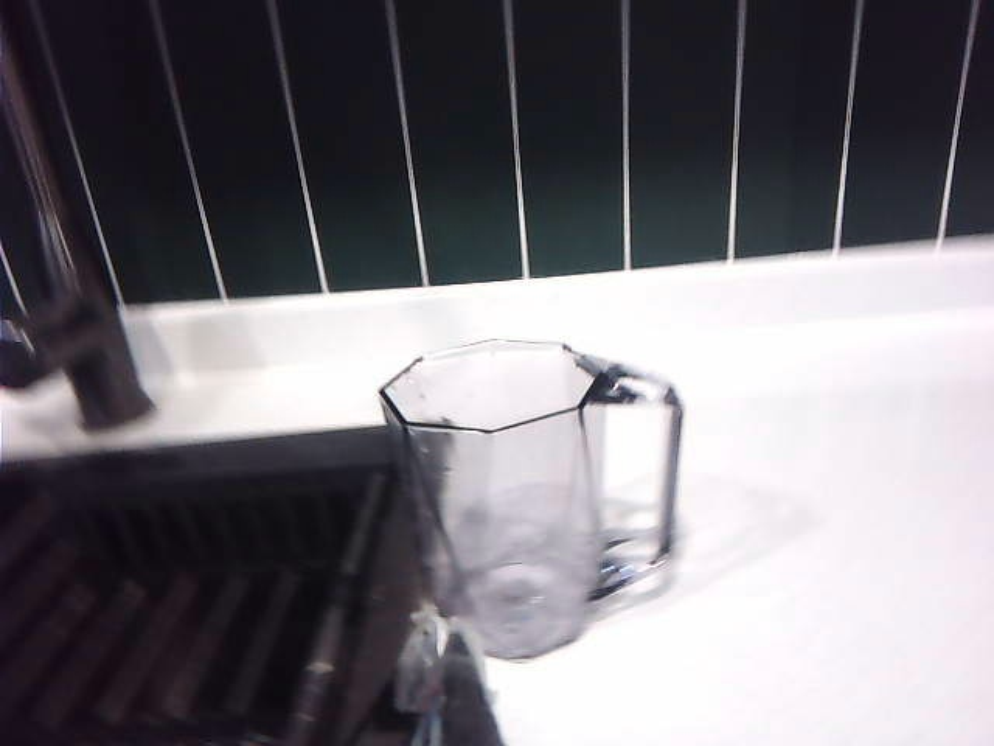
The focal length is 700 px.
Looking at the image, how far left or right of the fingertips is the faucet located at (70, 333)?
263 millimetres left

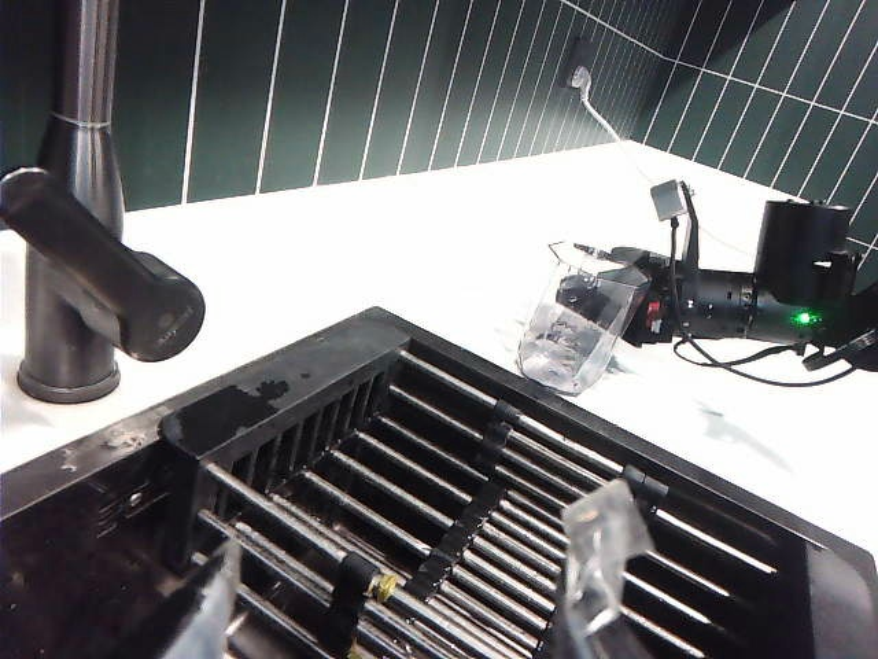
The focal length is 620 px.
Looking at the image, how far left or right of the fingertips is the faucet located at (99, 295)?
133 millimetres left

